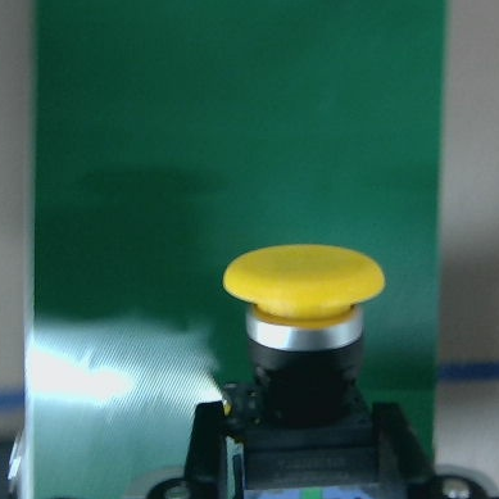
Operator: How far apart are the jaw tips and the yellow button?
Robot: 5.1 cm
